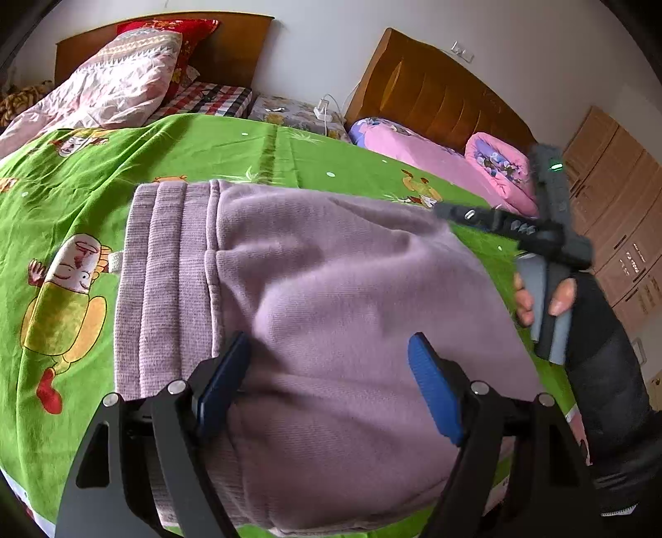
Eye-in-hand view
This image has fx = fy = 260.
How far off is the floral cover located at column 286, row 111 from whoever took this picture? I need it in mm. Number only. 1071
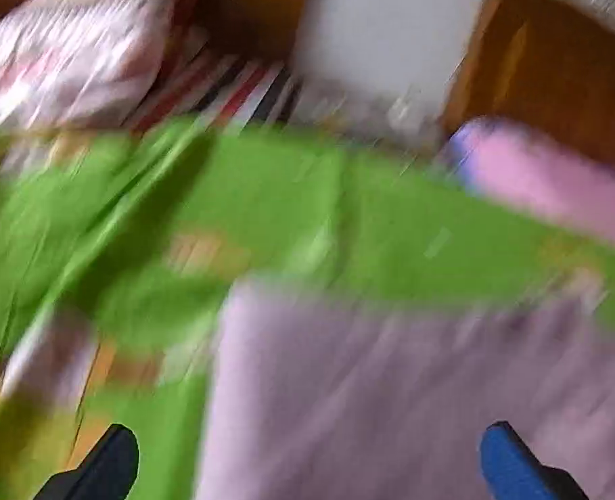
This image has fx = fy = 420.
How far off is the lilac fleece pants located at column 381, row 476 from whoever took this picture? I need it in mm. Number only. 134
